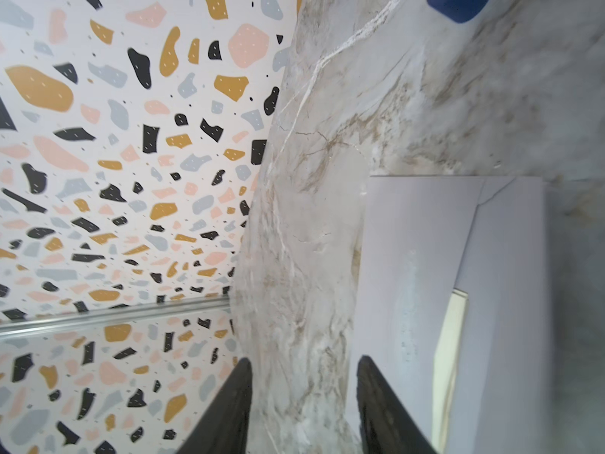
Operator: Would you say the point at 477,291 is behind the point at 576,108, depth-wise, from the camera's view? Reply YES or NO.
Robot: YES
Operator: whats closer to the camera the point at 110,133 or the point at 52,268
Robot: the point at 110,133
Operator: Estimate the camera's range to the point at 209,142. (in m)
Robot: about 0.484 meters
